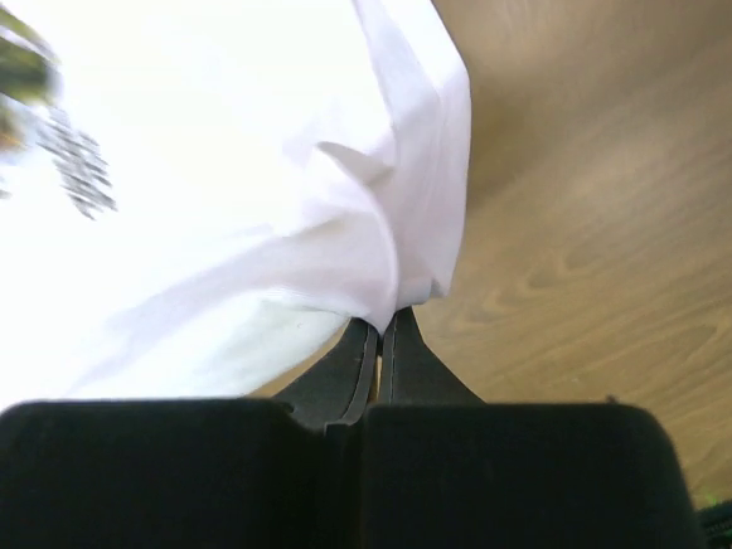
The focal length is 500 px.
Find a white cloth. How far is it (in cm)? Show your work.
Pixel: (270, 95)
Edge pixels: (15, 177), (465, 177)
Size in pixels = 465 − 15 = 450 px
Actual size ≈ 24.1 cm
Distance from the camera = focal length × actual size / size in pixels = 500 × 24.1 / 450 = 26.8 cm
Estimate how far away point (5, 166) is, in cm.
26.0
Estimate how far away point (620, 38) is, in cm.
22.6
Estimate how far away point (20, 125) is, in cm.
25.1
